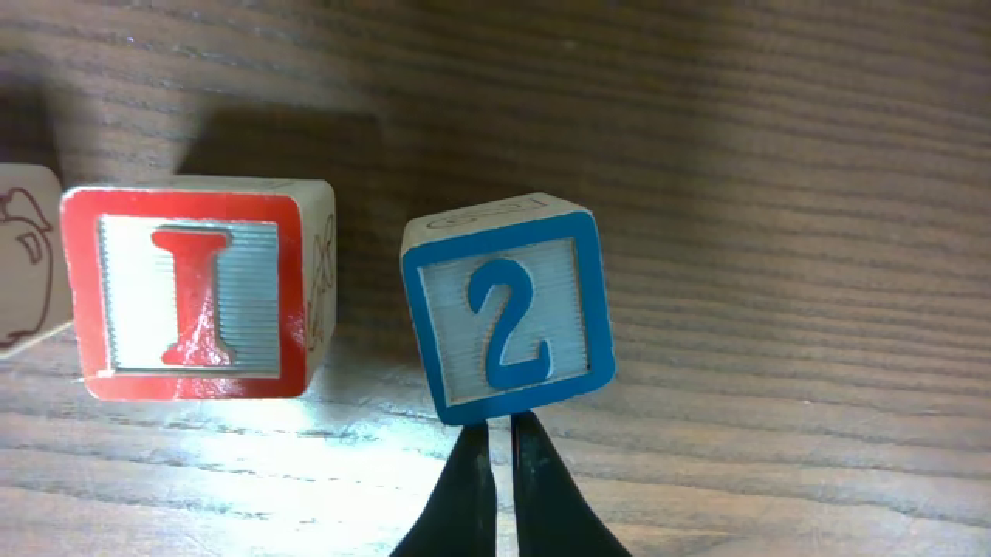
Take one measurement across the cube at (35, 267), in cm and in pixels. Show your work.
Actual size ≈ 3.0 cm
Edges: (35, 166), (35, 342)
Size in pixels = 342 − 166 = 176 px
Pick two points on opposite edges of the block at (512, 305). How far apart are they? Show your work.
Actual size ≈ 2.9 cm
Edges: (415, 327), (604, 286)
Size in pixels = √((604 − 415)² + (327 − 286)²) = 193 px
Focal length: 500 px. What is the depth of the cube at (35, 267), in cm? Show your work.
Distance from the camera = focal length × actual size / size in pixels = 500 × 3.0 / 176 = 8.5 cm
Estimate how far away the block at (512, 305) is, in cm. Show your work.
Distance from the camera = focal length × actual size / size in pixels = 500 × 2.9 / 193 = 7.5 cm
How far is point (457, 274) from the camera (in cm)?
7.4
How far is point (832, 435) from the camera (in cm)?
13.0
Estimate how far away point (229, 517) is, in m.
0.111
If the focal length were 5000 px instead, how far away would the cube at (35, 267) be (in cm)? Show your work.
Distance from the camera = focal length × actual size / size in pixels = 5000 × 3.0 / 176 = 85.2 cm
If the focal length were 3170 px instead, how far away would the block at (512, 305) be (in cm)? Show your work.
Distance from the camera = focal length × actual size / size in pixels = 3170 × 2.9 / 193 = 47.6 cm
